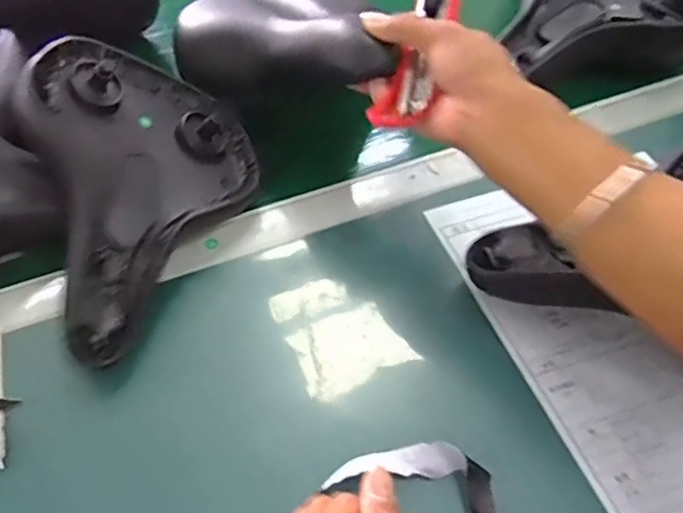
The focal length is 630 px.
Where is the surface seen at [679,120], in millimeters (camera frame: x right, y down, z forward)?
(332, -134, 690)

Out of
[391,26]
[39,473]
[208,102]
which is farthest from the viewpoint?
[208,102]

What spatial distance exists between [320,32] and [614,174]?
0.22m

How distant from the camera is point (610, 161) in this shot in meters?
0.37

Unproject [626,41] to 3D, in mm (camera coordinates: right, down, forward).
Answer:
(264, -201, 648)

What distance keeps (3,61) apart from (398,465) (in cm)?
47.6

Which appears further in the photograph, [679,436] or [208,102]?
[208,102]

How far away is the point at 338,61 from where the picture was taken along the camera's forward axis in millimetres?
460

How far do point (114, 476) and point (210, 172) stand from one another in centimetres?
24.0

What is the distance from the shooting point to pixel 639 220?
1.144 ft

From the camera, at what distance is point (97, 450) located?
0.39 meters

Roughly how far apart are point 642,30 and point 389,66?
30.8 centimetres

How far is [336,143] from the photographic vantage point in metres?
0.54

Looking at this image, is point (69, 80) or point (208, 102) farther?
point (208, 102)

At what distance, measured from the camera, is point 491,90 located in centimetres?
39.1

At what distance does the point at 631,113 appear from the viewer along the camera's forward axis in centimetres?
71.8

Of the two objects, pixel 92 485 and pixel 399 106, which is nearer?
pixel 92 485

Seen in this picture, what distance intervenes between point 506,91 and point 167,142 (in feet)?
0.83

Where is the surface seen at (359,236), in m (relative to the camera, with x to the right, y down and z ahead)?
(0.011, -0.015, 0.515)

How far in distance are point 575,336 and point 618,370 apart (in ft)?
0.11

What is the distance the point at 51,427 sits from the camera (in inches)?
15.41

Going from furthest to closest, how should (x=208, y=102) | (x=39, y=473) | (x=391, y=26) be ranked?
1. (x=208, y=102)
2. (x=391, y=26)
3. (x=39, y=473)

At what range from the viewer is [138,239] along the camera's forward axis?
1.440ft
